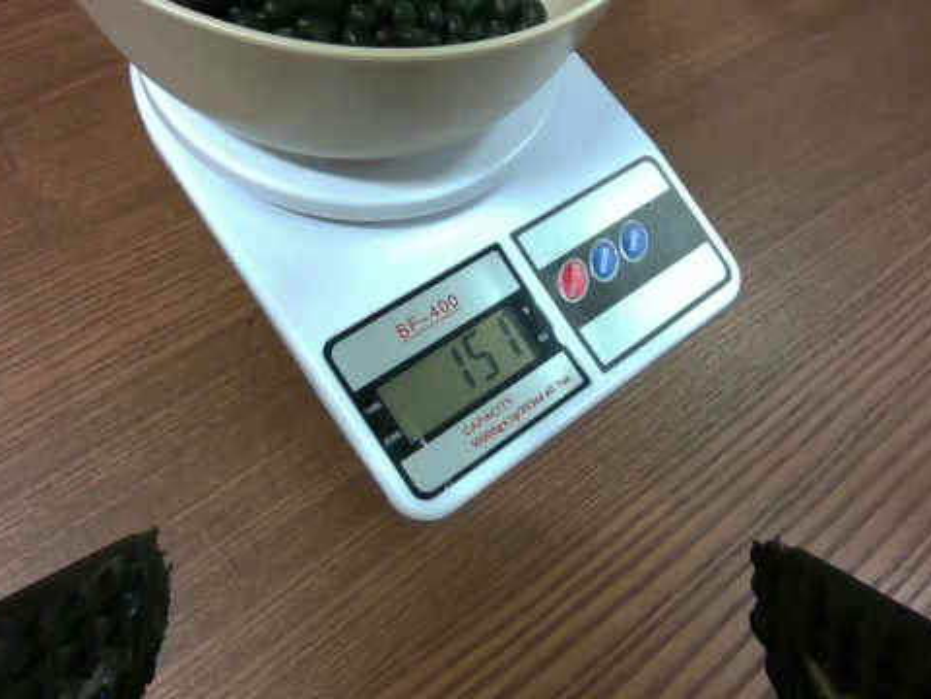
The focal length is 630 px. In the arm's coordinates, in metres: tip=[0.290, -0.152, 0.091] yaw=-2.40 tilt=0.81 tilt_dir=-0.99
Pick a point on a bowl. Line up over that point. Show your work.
Bowl: pixel (338, 88)
Where the gripper would land: (417, 575)
Offset right in the picture ≈ -0.028 m
Offset up in the picture ≈ 0.096 m
Picture right, in the arm's axes = (cos(yaw), sin(yaw)) = (cos(-2.40), sin(-2.40)) = (-0.737, -0.675)
Picture up, in the arm's axes = (-sin(yaw), cos(yaw)) = (0.675, -0.737)
Move = offset right × picture right + offset up × picture up = -0.028 × (-0.737, -0.675) + 0.096 × (0.675, -0.737) = (0.085, -0.052) m
New position = tip + move = (0.290, -0.152) + (0.085, -0.052) = (0.375, -0.204) m
Distance to move = √(0.085² + (-0.052)²) = 0.100 m
Lined up before the move (within 0.02 m)? 0.100 ≥ 0.02, so no
